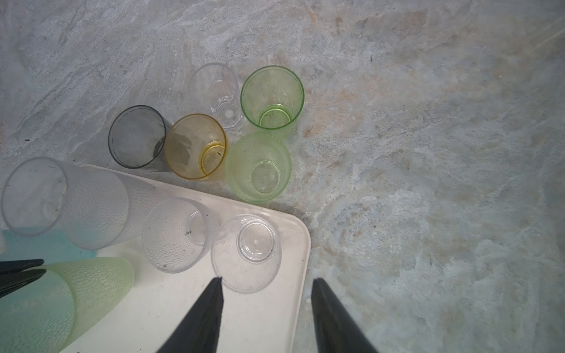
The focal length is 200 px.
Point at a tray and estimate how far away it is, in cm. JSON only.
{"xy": [259, 316], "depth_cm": 26.5}
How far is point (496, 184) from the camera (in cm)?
26.4
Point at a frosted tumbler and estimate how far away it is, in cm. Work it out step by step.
Position in the image: (181, 226)
Endpoints: (146, 221), (208, 249)
Size in pixels = √((208 - 146)² + (249 - 221)²) = 68 px
Physical size ≈ 7.4 cm
Depth = focal length · physical size / size in pixels = 200 · 7.4 / 68 = 21.8 cm
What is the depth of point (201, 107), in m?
0.321
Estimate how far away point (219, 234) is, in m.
0.286
